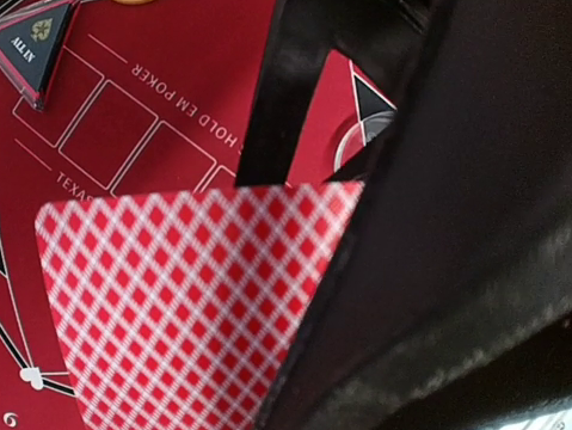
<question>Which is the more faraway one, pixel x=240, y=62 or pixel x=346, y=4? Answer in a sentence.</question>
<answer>In this photo, of pixel x=240, y=62 and pixel x=346, y=4, the more distant one is pixel x=240, y=62.</answer>
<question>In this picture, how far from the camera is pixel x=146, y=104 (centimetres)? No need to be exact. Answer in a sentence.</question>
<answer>The distance between the lens and pixel x=146, y=104 is 19 centimeters.</answer>
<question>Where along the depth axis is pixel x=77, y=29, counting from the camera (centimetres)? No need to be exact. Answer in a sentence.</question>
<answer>Pixel x=77, y=29 appears at a camera distance of 18 centimeters.</answer>
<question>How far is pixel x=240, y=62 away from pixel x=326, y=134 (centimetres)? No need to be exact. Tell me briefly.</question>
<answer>Straight-line distance, pixel x=240, y=62 to pixel x=326, y=134: 6 centimeters.</answer>
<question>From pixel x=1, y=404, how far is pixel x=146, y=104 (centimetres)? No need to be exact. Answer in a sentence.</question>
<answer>The distance from pixel x=1, y=404 to pixel x=146, y=104 is 21 centimeters.</answer>
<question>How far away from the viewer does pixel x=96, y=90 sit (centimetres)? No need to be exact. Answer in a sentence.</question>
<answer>The camera sees pixel x=96, y=90 at a depth of 18 centimeters.</answer>
